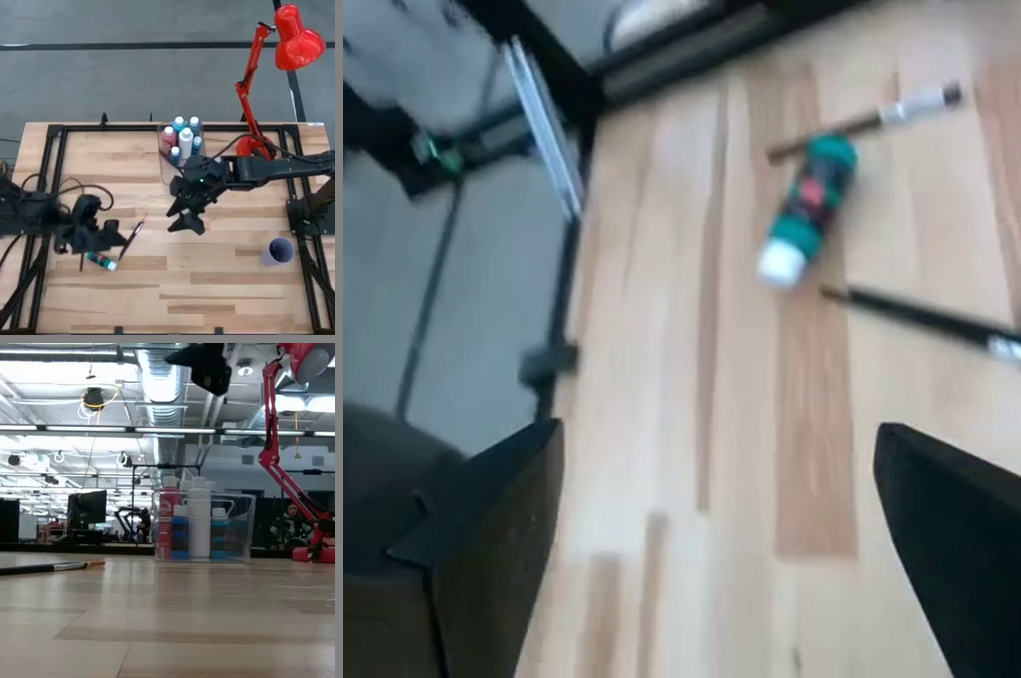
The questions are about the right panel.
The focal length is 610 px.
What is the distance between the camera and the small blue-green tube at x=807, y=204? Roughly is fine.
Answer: Roughly 39 centimeters
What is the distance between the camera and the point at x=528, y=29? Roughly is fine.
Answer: Roughly 51 centimeters
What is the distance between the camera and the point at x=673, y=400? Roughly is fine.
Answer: Roughly 42 centimeters
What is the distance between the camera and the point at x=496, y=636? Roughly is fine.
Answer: Roughly 8 centimeters
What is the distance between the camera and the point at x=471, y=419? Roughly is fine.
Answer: Roughly 181 centimeters
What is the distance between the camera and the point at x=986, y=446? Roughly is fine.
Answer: Roughly 31 centimeters
